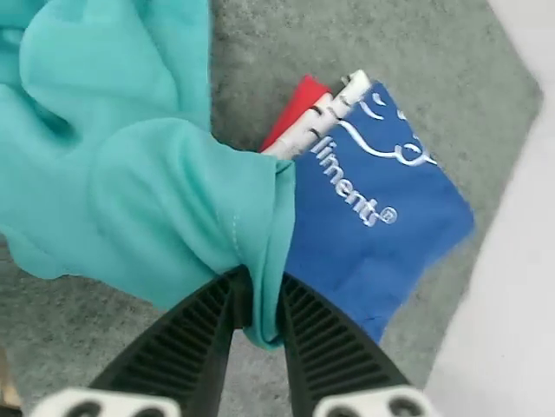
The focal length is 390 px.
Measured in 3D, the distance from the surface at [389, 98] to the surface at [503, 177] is 30.7 cm.
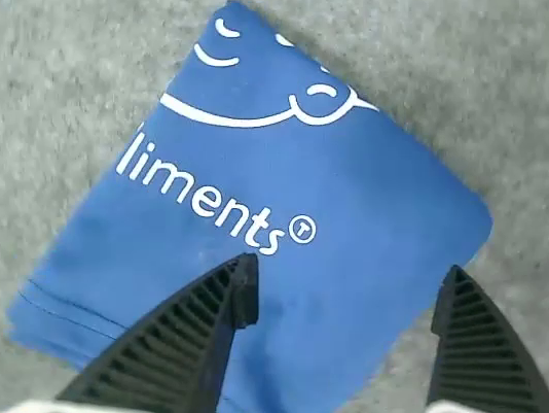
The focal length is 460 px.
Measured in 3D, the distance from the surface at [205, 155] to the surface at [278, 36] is 6.3 cm.
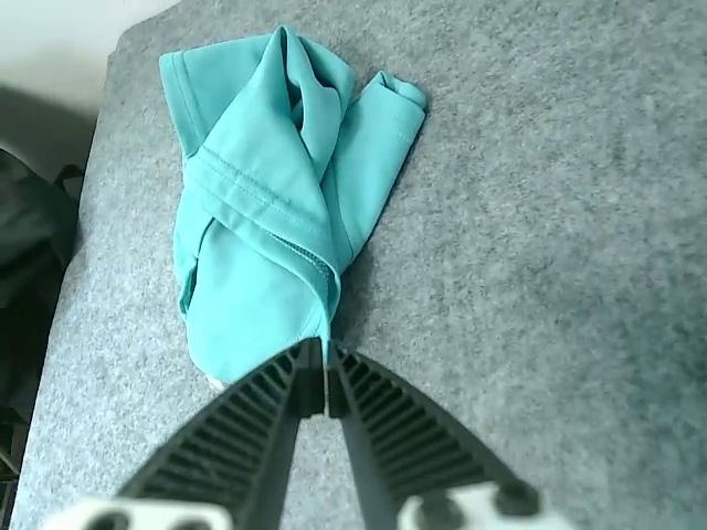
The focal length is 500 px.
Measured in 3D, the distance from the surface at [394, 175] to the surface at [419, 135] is 2.5 cm.
